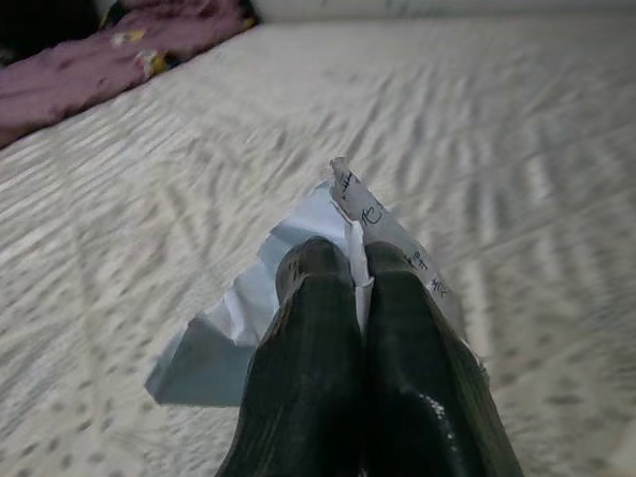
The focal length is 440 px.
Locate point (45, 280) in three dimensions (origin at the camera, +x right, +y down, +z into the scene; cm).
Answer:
(-22.3, 3.5, 35.7)

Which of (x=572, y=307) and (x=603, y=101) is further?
(x=603, y=101)

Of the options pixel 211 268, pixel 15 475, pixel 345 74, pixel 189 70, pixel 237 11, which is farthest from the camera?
pixel 237 11

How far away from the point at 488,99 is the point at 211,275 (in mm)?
478

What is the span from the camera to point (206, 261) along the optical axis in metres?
0.36

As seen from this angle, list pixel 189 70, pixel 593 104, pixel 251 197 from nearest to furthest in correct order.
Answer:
pixel 251 197
pixel 593 104
pixel 189 70

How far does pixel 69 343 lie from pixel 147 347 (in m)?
0.06

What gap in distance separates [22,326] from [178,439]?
0.17 meters

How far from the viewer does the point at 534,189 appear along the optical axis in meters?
0.41

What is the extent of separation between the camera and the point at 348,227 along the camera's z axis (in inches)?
4.14

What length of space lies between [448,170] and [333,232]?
0.38 m

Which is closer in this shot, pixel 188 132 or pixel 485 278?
pixel 485 278

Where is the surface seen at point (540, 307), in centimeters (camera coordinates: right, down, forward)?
(14.5, 4.5, 28.6)

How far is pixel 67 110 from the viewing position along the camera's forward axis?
73.7 cm

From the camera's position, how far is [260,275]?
111mm

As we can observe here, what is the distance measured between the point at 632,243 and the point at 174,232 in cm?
37.6

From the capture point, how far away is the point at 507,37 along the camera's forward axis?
2.964ft

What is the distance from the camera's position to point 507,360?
9.96 inches

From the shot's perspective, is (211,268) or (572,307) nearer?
(572,307)

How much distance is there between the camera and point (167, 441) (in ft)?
0.75

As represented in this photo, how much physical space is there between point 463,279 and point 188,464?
0.21m

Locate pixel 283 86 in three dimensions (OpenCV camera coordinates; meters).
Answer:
(-0.060, -0.259, 0.747)

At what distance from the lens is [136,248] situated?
1.255 feet
